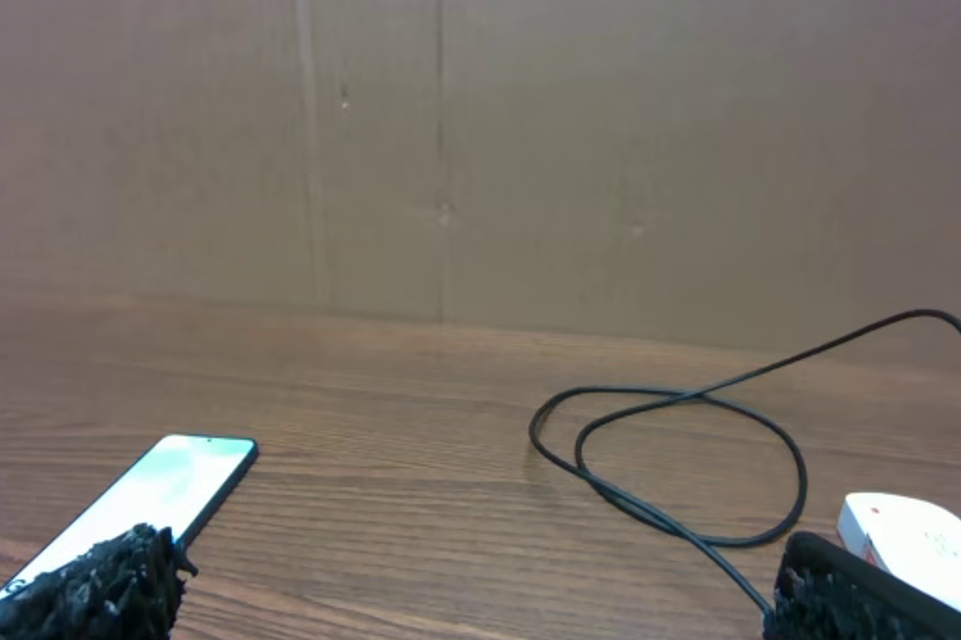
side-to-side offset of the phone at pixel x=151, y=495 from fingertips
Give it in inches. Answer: Should be 8.3 inches left.
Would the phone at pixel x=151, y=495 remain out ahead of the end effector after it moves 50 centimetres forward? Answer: No.
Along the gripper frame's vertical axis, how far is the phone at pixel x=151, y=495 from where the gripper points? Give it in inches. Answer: It's 7.1 inches down in the gripper's frame.
